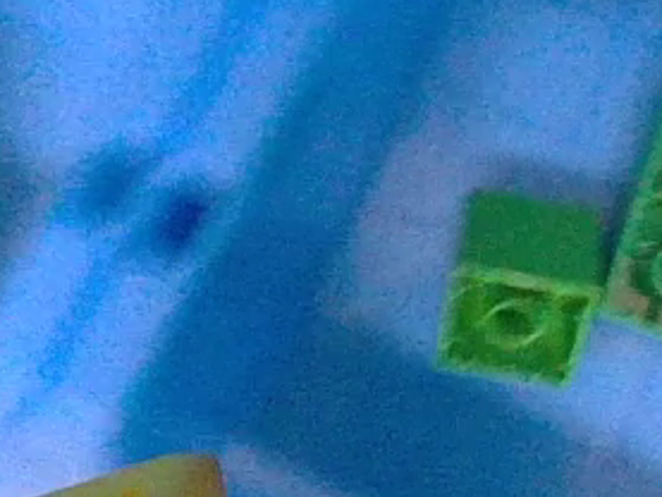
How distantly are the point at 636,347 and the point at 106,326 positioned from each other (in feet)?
0.47

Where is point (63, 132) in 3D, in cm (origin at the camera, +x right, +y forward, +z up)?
(-6.6, 24.4, 3.0)

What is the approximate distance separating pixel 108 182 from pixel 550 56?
139mm

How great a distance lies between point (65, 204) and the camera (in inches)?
5.11

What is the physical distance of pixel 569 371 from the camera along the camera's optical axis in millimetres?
211

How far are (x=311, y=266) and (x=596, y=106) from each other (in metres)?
0.08

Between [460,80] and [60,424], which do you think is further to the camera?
[460,80]

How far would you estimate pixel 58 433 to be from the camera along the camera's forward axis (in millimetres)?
130

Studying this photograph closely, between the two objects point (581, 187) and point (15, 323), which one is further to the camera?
point (581, 187)

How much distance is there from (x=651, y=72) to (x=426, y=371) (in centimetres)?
9.4

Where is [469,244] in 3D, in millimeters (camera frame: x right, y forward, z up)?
(31, 210, 1)

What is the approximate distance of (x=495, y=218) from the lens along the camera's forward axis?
8.56 inches

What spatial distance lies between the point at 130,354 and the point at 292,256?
59 mm

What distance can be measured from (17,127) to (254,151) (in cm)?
13.5

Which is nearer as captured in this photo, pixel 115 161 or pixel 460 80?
pixel 115 161

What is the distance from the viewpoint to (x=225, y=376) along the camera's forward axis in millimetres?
181

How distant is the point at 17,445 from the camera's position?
0.429ft

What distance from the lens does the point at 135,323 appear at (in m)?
0.13

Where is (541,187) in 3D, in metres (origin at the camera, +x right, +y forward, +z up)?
(0.053, 0.231, 0.015)

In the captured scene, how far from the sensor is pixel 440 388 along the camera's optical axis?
231mm

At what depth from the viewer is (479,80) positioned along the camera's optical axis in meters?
0.23
